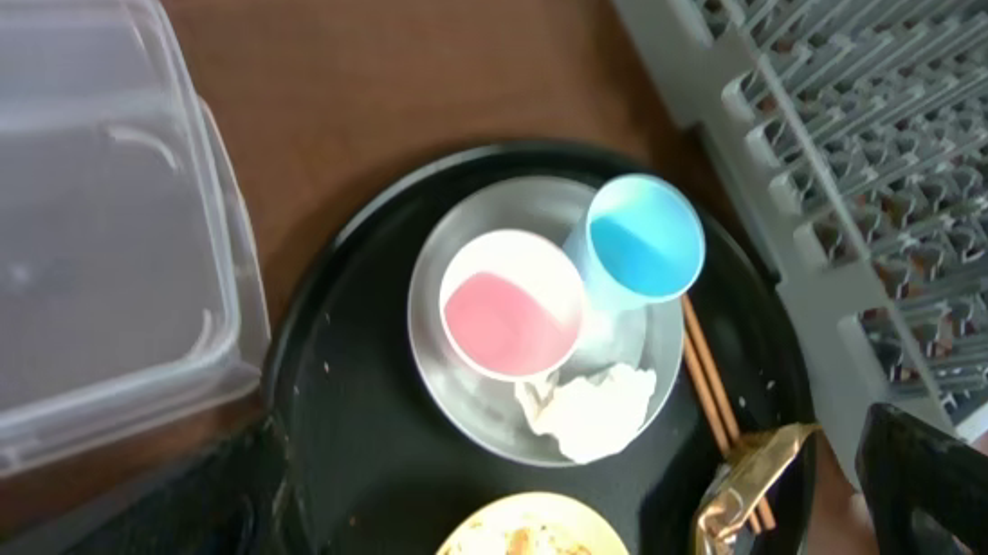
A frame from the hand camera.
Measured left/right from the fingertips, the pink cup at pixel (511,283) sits 35 millimeters left.
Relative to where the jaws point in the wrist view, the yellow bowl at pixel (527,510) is 199 millimeters down.
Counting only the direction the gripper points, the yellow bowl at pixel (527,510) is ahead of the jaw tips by 143 millimeters.
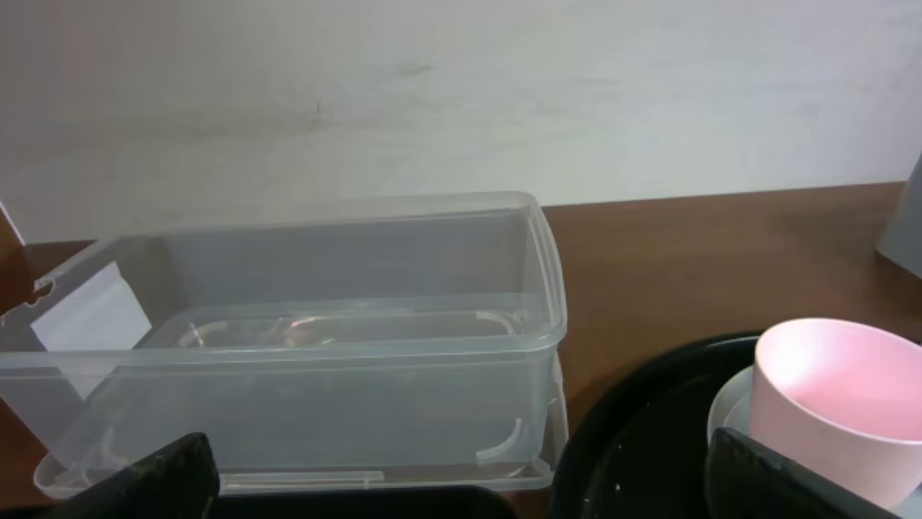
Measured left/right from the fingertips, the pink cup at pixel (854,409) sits 188 millimeters right.
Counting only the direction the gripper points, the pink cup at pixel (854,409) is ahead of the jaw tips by 117 millimeters.
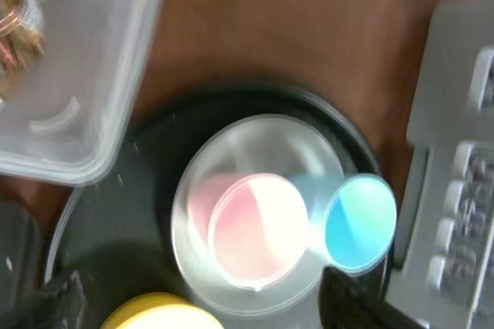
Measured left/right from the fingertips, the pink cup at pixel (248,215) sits 32 millimeters right.
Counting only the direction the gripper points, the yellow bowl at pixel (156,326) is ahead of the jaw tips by 110 millimeters.
